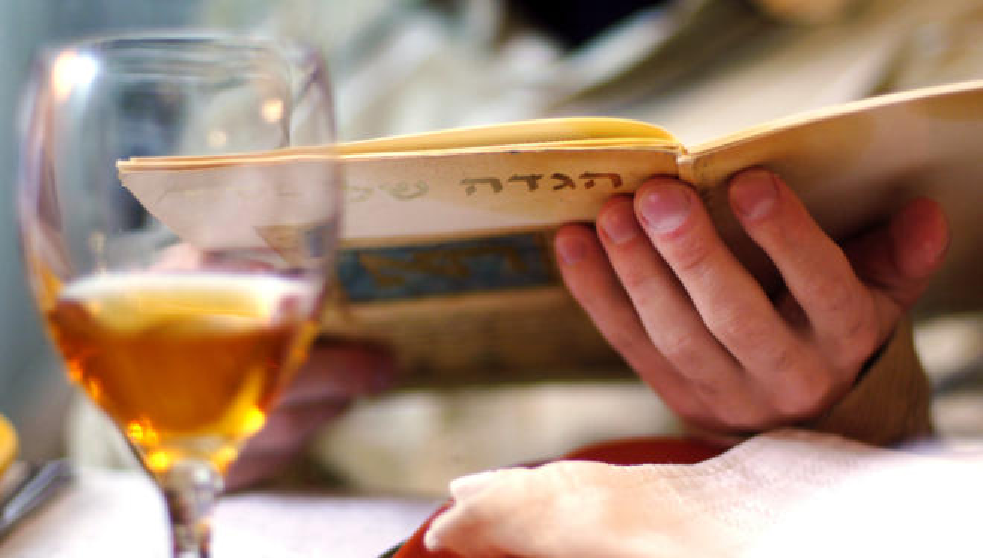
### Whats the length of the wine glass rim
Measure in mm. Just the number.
64

